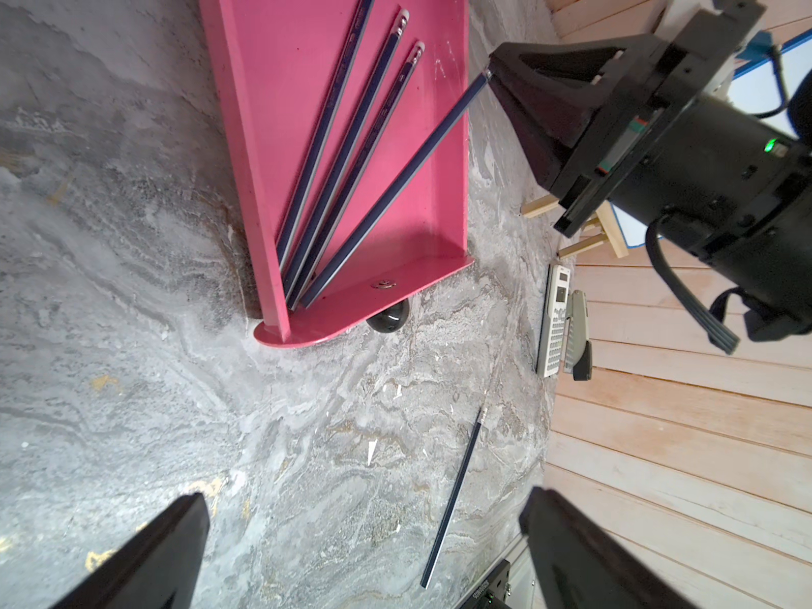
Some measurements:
the open drawer at (442, 232) ahead of fingertips along the gripper's axis (inches) = 7.8
gripper translation to the dark pencil at (398, 185) (inches; count right and up and forward as positive) = [0.7, 2.4, 5.5]
gripper line-up move for the open drawer at (442, 232) (inches; positive means right and up) = [2.3, 0.8]
